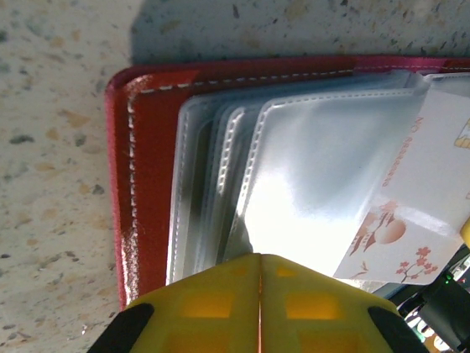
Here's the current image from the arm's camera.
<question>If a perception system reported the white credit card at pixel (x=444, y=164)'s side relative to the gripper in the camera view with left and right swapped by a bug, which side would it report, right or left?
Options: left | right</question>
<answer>left</answer>
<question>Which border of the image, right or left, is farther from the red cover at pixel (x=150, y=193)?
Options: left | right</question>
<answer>right</answer>
